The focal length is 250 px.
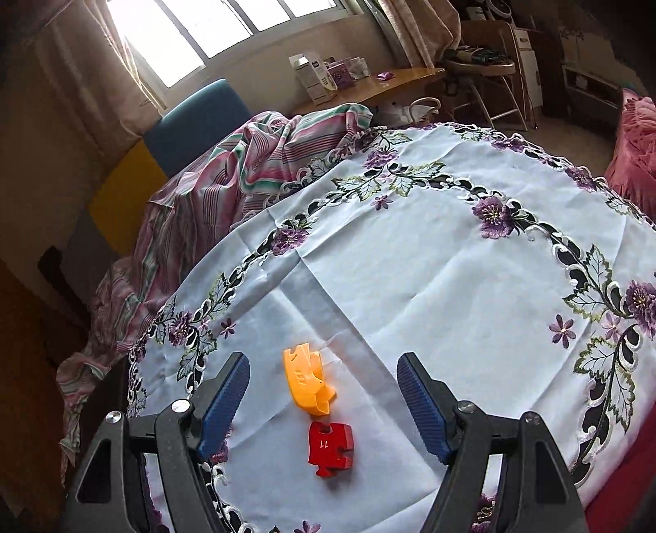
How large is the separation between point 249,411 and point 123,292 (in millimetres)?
646

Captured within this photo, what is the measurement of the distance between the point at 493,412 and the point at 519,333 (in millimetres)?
66

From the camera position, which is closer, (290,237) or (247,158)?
(290,237)

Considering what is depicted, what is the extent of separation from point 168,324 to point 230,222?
0.24 meters

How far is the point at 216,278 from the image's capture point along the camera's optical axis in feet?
1.29

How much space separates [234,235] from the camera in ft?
1.39

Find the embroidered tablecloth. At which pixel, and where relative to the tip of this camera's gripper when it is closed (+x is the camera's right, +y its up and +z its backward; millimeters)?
(431, 267), offset (106, 56, -102)

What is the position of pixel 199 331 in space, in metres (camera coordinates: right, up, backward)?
(-0.185, -0.068, -0.342)

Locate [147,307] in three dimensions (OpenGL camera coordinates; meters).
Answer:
(-0.480, -0.058, -0.572)

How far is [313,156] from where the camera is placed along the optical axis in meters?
0.43

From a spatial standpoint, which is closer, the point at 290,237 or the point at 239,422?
the point at 239,422

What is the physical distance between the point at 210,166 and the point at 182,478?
588 millimetres

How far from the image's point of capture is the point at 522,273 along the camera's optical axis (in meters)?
0.18

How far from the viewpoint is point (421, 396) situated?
82mm

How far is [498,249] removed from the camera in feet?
0.67

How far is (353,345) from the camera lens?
0.22 metres

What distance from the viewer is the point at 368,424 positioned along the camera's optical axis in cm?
17.5

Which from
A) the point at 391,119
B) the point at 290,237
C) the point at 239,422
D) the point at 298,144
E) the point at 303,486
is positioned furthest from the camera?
the point at 391,119
